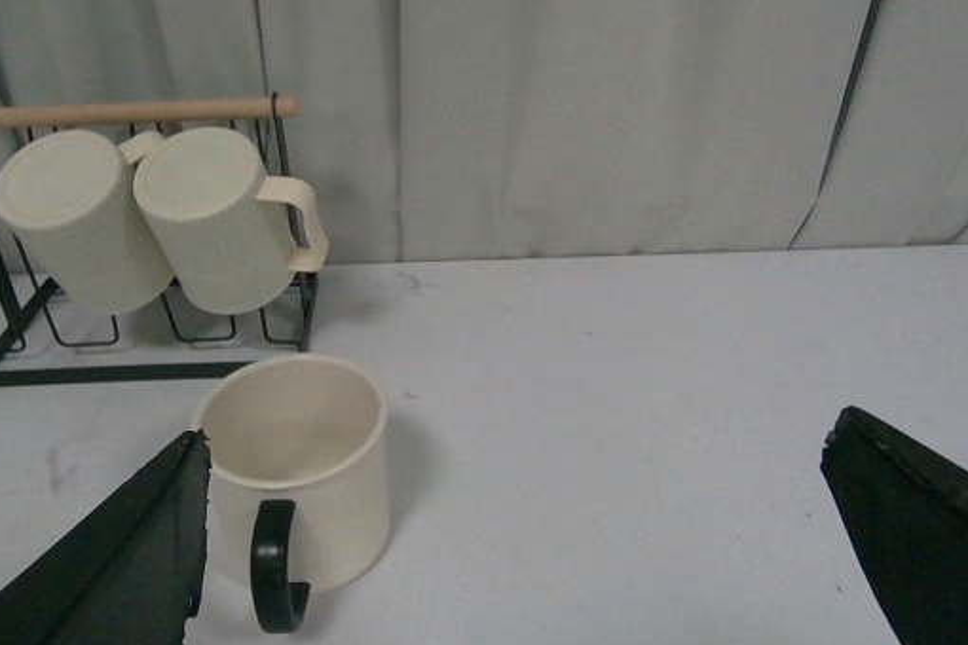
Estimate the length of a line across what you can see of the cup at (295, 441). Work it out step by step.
Physical size ≈ 12.0 cm
Opposite edges: (280, 356), (324, 591)
Size in pixels = √((324 − 280)² + (591 − 356)²) = 239 px
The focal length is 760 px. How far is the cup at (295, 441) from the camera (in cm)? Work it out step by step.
Distance from the camera = focal length × physical size / size in pixels = 760 × 12.0 / 239 = 38.2 cm
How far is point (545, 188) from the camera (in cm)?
60.8
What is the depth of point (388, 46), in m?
0.529
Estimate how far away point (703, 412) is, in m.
0.488
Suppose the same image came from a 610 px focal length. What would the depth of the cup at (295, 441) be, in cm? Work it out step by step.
Distance from the camera = focal length × physical size / size in pixels = 610 × 12.0 / 239 = 30.6 cm
